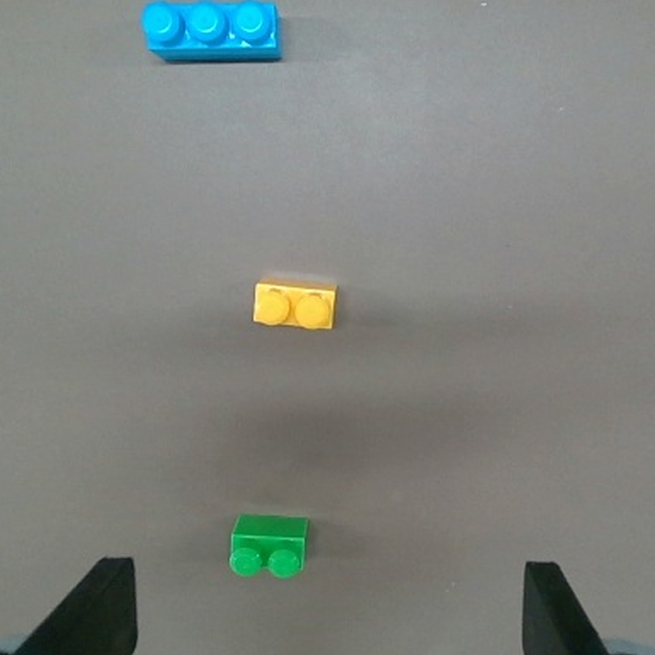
(1) Suppose someone at the camera is told the blue three-stud brick located at column 186, row 31 is rightward of the yellow block located at column 295, row 303. Were they told the truth?
Solution: no
(2) Wiping the photo from its right edge toward its left edge, which gets reached sooner, the yellow block located at column 295, row 303 or the blue three-stud brick located at column 186, row 31?
Solution: the yellow block
(3) Reading the image line by line, starting at the top like a page of text, which of the green two-stud brick located at column 269, row 541 or the blue three-stud brick located at column 186, row 31 comes later?
Solution: the green two-stud brick
